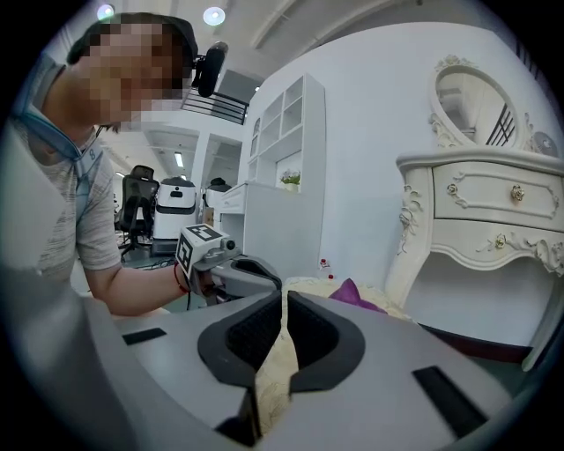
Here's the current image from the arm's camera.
**Question:** Tell me how far into the scene pixel (x=310, y=221) sits, measured from the camera. In cm, please. Just the number.
**Answer:** 90.7

**Question:** Quick one: depth of pixel (x=256, y=144), in cm? Just the number.
**Answer:** 145.8

**Question:** Say how far pixel (x=294, y=306) is from pixel (x=176, y=130). In cm, please. Just the number.
**Answer:** 386.8

